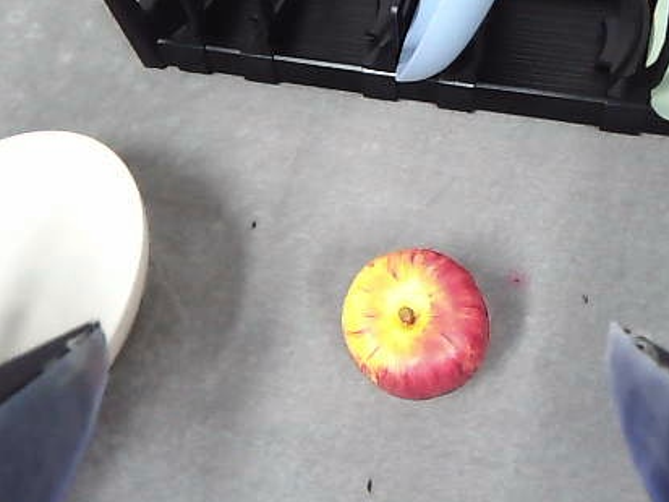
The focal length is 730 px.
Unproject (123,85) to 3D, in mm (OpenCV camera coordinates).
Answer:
(-145, -115, 509)

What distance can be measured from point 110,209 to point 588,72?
0.307 metres

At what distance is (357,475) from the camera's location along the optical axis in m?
0.373

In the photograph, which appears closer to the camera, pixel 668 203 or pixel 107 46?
pixel 668 203

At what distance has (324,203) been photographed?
0.442m

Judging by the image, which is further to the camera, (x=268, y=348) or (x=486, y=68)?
(x=486, y=68)

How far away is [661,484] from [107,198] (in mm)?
389

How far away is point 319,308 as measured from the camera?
0.414m

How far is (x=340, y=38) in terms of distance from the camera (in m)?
0.487

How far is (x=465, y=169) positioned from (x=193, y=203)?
6.67 inches

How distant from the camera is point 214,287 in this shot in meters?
0.430

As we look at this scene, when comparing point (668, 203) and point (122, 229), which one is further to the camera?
point (122, 229)

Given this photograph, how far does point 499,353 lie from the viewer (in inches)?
15.20

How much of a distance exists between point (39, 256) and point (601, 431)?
33.6 centimetres

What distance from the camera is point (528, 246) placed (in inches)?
16.08

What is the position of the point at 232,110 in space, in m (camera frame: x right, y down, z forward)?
(-0.068, -0.093, 0.484)

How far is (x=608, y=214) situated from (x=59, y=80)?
0.381 meters

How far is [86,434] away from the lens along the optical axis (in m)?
0.125

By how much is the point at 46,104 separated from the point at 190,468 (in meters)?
0.277

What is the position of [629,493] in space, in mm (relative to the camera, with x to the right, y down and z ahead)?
(139, 114, 348)

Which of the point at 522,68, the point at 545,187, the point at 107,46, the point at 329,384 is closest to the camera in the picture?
the point at 329,384

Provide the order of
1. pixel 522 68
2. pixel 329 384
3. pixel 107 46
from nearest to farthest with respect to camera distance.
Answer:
pixel 329 384
pixel 522 68
pixel 107 46

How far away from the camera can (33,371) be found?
108 millimetres
